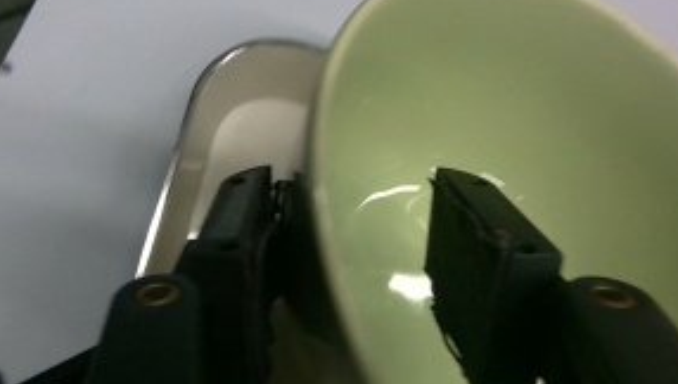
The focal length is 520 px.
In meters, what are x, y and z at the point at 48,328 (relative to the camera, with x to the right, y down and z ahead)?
(-0.063, 0.030, 0.107)

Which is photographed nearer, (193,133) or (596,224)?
(193,133)

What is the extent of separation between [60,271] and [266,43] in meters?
0.077

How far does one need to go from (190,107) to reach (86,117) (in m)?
0.032

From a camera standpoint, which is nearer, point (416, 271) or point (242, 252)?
point (242, 252)

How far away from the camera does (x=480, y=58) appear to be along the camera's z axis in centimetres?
12.7

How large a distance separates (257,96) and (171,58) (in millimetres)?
28

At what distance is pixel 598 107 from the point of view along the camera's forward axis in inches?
5.40

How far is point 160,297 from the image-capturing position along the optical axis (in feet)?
0.221

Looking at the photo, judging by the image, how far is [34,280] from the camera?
0.110 meters

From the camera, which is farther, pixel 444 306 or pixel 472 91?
pixel 472 91

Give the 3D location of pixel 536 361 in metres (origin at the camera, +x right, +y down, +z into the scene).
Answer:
(0.029, 0.025, 0.079)

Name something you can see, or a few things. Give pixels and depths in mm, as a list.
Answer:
- pale green bowl (572, 148): 144 mm
- small white square dish (242, 112): 146 mm

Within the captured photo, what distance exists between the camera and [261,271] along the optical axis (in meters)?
0.077

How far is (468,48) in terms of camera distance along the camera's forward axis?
0.406ft

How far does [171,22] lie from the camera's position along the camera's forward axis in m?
0.153

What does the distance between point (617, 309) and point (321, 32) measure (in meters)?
0.137

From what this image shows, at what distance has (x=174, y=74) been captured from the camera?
14.6 cm
